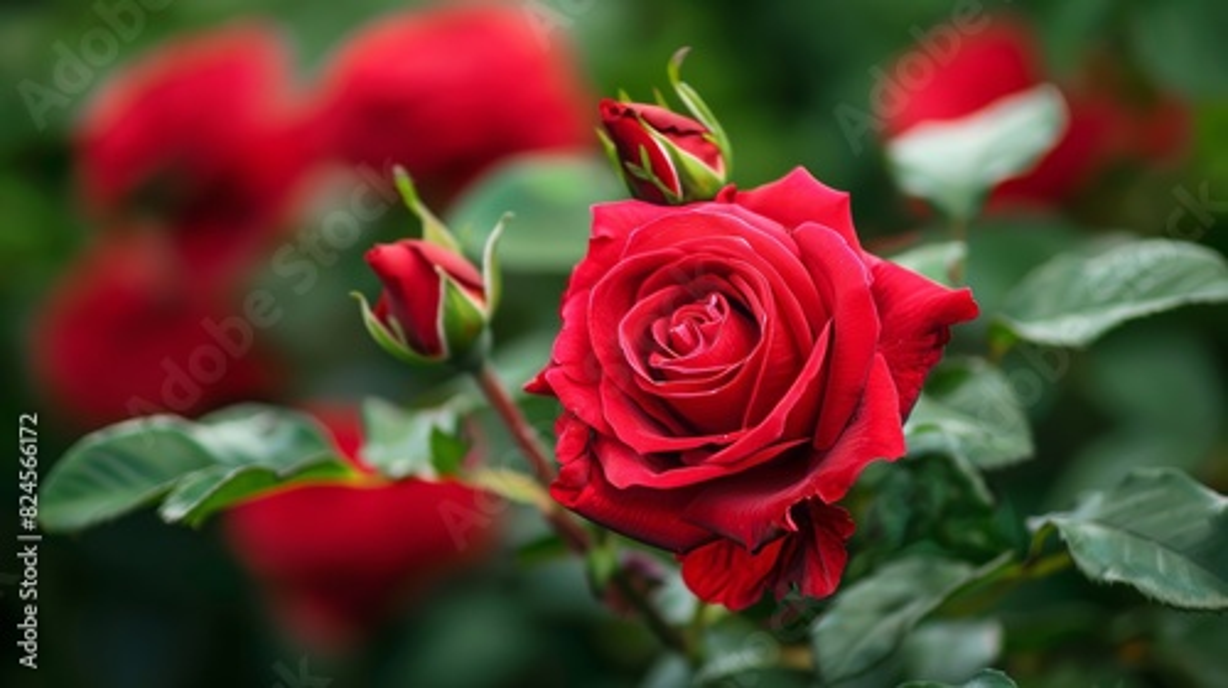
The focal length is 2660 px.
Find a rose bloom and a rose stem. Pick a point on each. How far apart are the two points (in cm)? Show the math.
Rose bloom: at (735, 382), depth ≈ 52.3 cm
Rose stem: at (558, 514), depth ≈ 63.4 cm
Offset across the image ≈ 5.0 cm
Depth offset = 63.4 - 52.3 = 11.1 cm
Total distance = √(offset across the image² + depth offset²) = √(5.0² + 11.1²) = 12.2 cm
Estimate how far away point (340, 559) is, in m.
0.922
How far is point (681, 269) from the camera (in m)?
0.542
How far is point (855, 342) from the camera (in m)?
0.519
